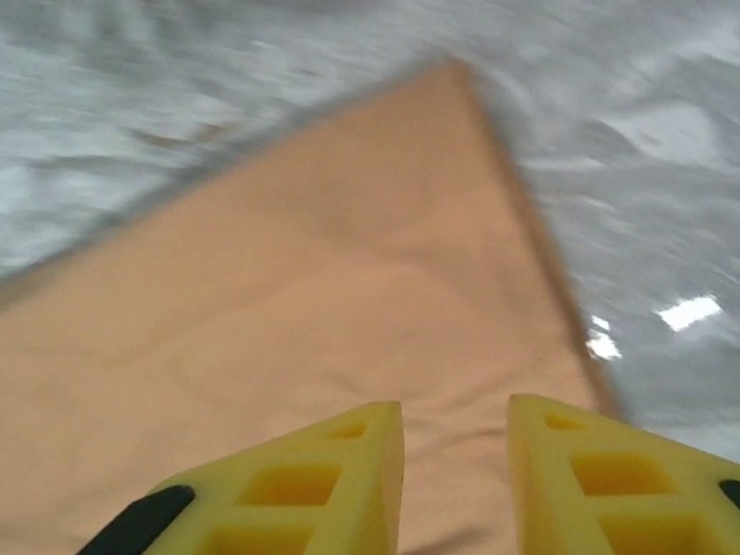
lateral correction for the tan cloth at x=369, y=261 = left
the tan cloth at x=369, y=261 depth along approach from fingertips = 10.0 centimeters
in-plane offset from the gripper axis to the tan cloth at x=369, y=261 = 2.9 centimeters to the left / 2.7 centimeters down
